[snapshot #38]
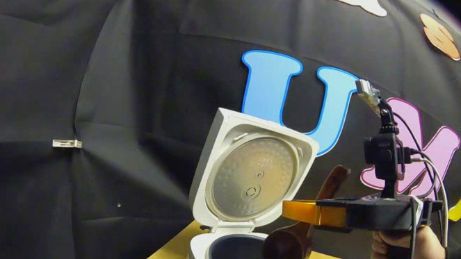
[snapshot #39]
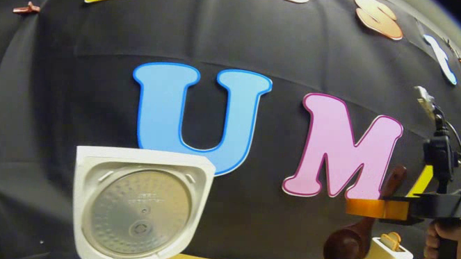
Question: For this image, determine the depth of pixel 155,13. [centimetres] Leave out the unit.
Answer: 52.6

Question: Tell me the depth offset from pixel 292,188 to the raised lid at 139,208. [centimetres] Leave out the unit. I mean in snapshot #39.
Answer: -26.6

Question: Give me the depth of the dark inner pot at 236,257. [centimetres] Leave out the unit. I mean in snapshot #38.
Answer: 38.9

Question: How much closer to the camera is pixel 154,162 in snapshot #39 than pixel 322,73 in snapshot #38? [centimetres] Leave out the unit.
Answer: 28.0

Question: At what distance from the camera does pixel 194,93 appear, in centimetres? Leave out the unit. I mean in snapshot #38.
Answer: 65.6

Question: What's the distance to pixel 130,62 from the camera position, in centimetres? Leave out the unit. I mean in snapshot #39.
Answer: 51.9

